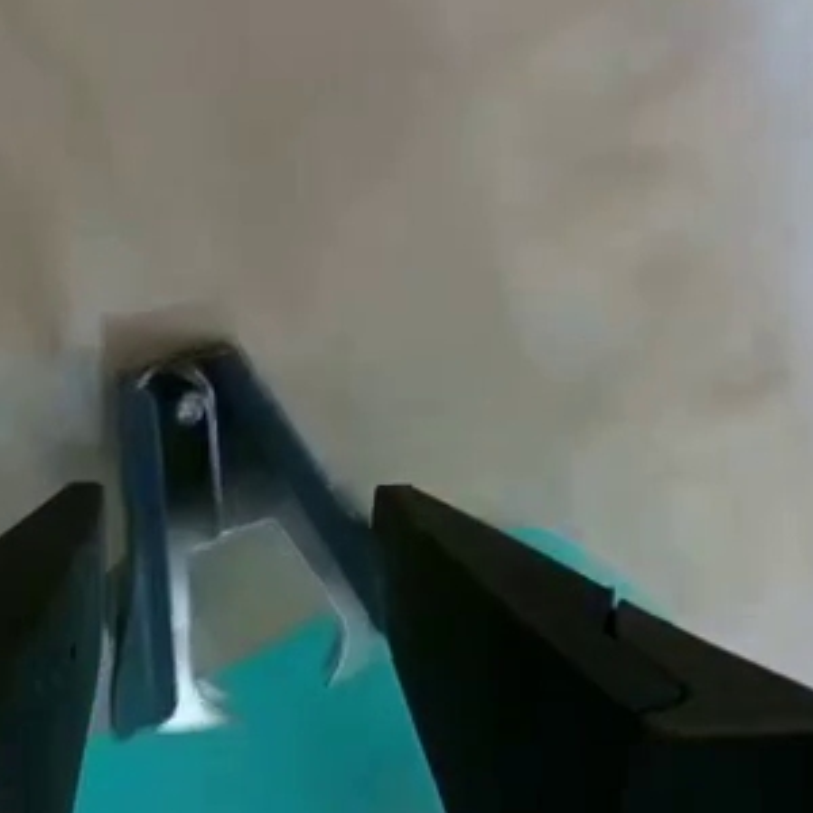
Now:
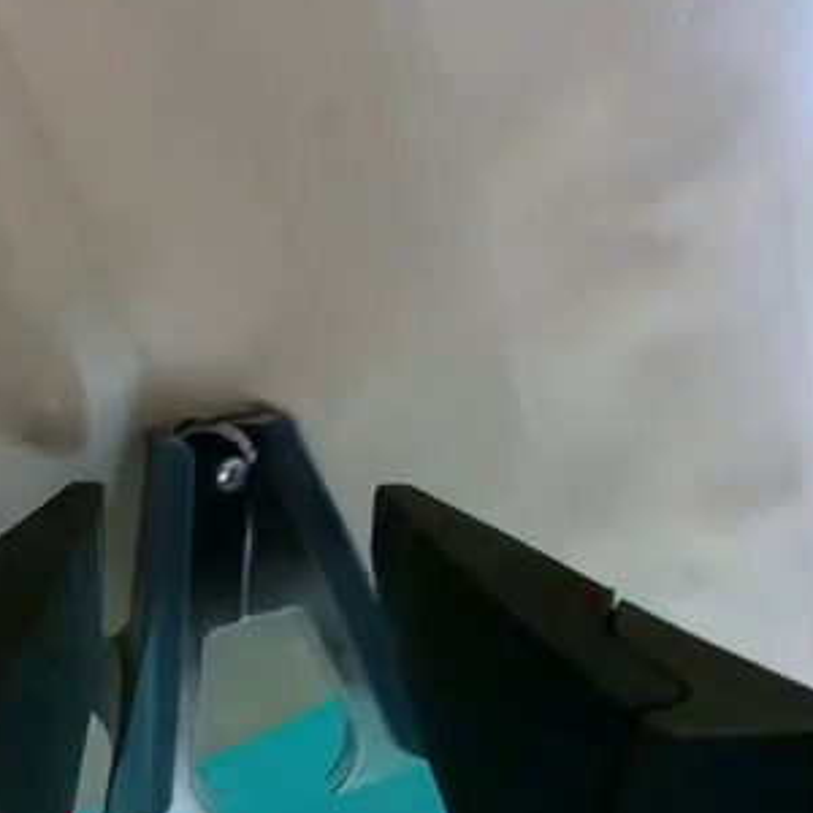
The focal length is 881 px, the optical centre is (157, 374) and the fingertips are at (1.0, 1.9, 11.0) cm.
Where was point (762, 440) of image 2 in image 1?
[747, 342]
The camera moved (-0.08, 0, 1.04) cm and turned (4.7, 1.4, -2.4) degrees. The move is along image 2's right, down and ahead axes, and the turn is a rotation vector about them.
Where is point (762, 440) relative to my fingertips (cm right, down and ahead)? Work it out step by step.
In image 1: (747, 342)
Lens distortion: small
Corrected for the turn = (747, 342) rotated by (-4.7, -1.4, 2.4) degrees = (716, 438)
Shift in x = 716 - 762 = -46 px
Pixels from centre = 716 - 157 = 559 px
Depth = (focal length * move right - pixels from centre * move ahead) / shift = (881 * (-0.08) - 559 * 1.04) / (-46) = (-70.48 - 581.36) / (-46) = -651.84 / (-46) = 14.2 cm
Right of the camera ≈ 9.9 cm
Down from the camera ≈ 1.1 cm
Offset = (right, down, depth) - fingertips = (9.9, 1.1, 14.2) - (1.0, 1.9, 11.0) = (8.9, -0.8, 3.2) cm
If I closed now, would that point be between the fingertips? no
